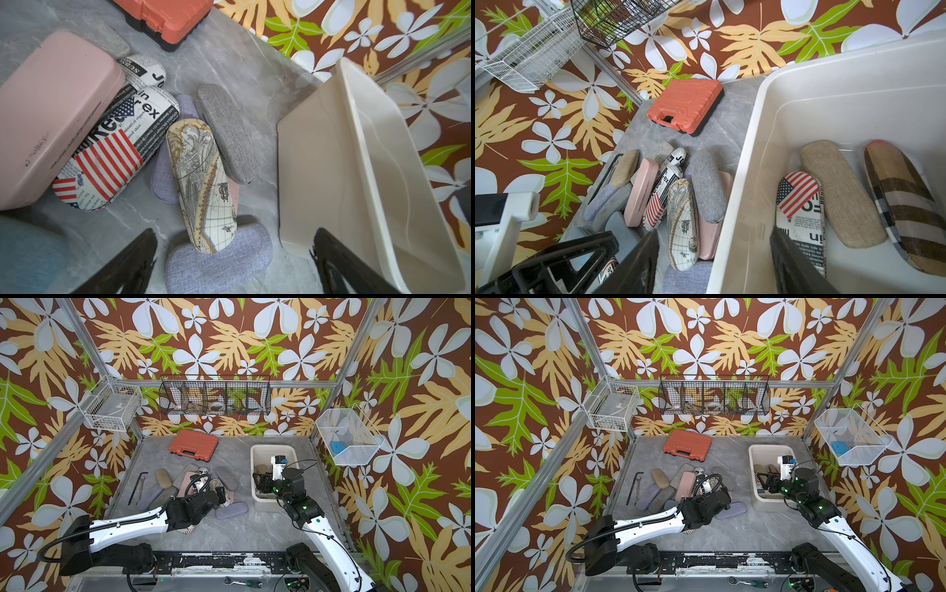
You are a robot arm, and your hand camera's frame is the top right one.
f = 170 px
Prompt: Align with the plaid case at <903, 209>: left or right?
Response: right

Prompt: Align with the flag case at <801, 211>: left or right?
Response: right

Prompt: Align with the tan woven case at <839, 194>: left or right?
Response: right

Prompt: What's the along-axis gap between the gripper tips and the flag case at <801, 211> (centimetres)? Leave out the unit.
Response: 11.9

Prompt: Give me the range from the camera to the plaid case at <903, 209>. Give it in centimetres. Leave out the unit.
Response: 19.3

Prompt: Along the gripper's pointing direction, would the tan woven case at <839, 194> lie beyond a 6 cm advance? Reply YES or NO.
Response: YES

